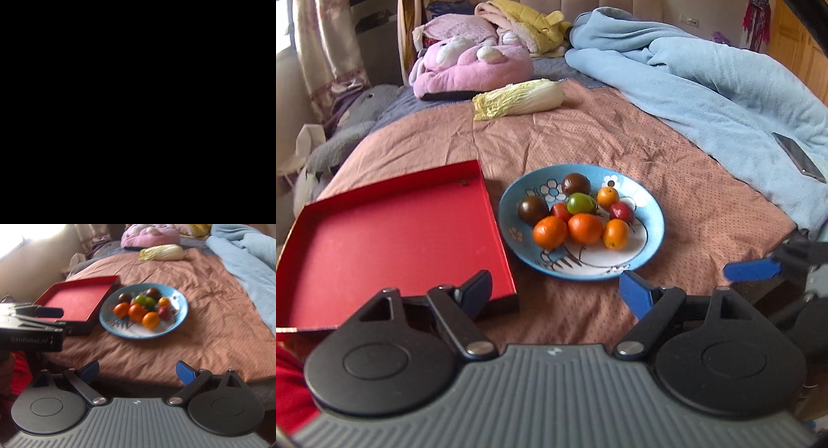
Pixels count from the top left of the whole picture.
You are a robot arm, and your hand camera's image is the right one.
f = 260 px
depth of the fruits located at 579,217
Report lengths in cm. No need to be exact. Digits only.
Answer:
28
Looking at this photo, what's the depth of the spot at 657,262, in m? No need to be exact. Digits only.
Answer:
0.27
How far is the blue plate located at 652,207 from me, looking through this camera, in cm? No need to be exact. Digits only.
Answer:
32
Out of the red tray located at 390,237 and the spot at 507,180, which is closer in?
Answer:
red tray located at 390,237
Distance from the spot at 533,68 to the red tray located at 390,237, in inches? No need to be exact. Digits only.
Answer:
25
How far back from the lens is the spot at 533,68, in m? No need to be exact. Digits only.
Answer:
0.68
